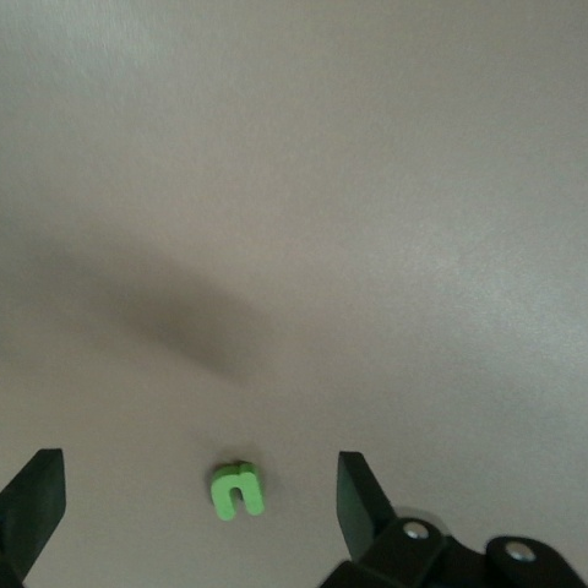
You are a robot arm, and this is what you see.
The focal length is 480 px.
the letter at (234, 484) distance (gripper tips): 0.067 meters.
